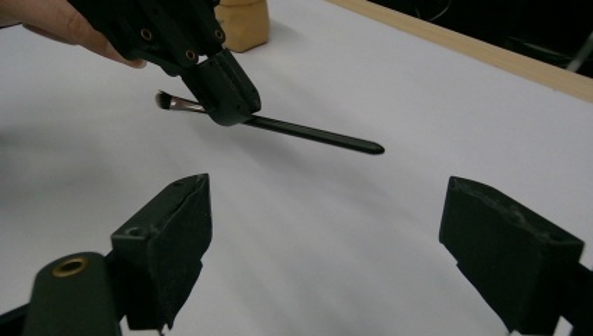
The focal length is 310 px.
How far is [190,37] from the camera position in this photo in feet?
0.563

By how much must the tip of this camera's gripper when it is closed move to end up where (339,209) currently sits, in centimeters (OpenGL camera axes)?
(2.4, -2.5, -12.2)

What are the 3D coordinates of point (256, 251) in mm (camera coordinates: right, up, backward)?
(-28, -59, -213)

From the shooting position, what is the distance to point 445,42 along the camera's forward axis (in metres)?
0.447

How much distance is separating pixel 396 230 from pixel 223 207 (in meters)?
0.132

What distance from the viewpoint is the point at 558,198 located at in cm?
23.7

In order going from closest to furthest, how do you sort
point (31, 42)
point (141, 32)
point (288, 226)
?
point (141, 32)
point (288, 226)
point (31, 42)

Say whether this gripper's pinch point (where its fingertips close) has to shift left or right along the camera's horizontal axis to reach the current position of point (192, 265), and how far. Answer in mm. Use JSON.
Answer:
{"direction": "left", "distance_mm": 36}

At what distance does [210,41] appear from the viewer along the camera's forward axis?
17.1 cm

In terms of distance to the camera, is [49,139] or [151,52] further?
[49,139]

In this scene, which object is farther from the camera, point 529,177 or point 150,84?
point 150,84

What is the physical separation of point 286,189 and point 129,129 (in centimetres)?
17.7

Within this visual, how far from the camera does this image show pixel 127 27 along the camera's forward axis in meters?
0.132

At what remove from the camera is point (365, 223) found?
226 millimetres

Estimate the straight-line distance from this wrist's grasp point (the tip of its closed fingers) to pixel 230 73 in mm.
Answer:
97

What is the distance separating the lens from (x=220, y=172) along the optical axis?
26.1 cm

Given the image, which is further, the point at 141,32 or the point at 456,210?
the point at 141,32

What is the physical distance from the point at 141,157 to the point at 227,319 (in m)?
0.169

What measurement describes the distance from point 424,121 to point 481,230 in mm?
240

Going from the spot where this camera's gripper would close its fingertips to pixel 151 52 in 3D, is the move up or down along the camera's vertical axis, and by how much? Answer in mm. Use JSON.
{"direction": "up", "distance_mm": 61}

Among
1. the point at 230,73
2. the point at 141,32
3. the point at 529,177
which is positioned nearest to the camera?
the point at 141,32

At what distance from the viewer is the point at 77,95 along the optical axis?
34.2 centimetres

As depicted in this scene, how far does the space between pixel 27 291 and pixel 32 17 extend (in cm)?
17.0

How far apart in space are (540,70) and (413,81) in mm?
195

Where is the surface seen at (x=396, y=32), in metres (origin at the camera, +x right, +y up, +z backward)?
(0.139, 0.188, -0.421)

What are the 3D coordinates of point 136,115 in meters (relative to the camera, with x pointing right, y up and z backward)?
(-0.167, 0.055, -0.316)

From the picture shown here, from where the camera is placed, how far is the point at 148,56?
14.4 cm
